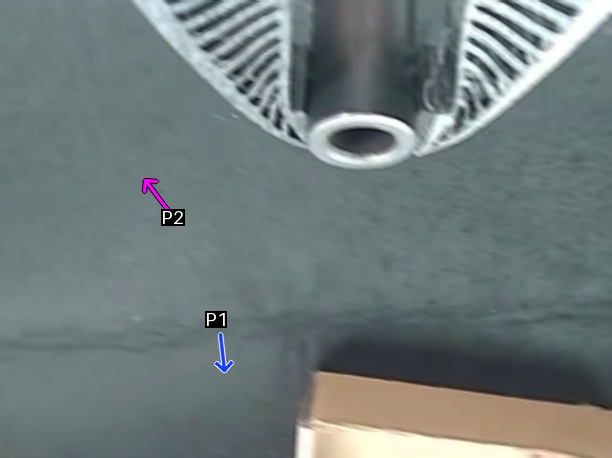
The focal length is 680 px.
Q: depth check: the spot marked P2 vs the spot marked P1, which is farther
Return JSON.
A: {"answer": "spot marked P1"}
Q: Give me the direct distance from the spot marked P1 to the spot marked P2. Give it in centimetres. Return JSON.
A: {"answer_cm": 11}
